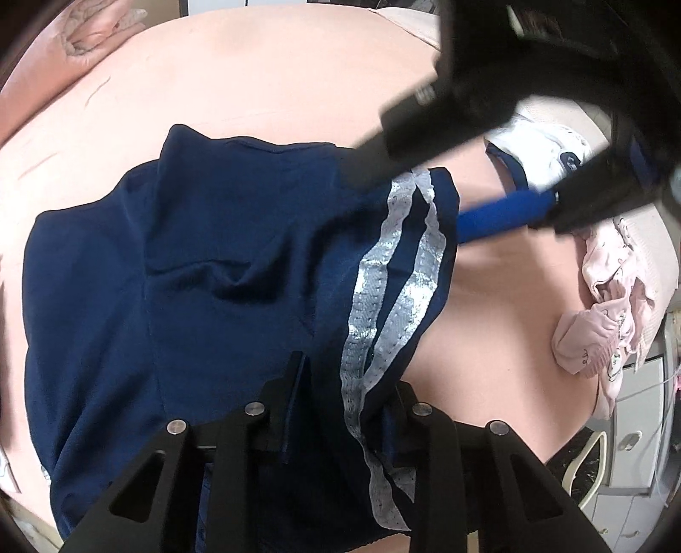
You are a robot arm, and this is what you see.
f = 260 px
**Question:** I need to know which is nearer the camera, the spot at pixel <150, 133> or the bed at <264, 85>.
**Answer:** The spot at pixel <150, 133>

**Question:** I need to know which is nearer the camera, the spot at pixel <281, 159> or the spot at pixel <385, 94>.
**Answer:** The spot at pixel <281, 159>

**Question:** I need to know which is nearer the camera, the spot at pixel <479, 169> or the spot at pixel <207, 393>.
**Answer:** The spot at pixel <207, 393>

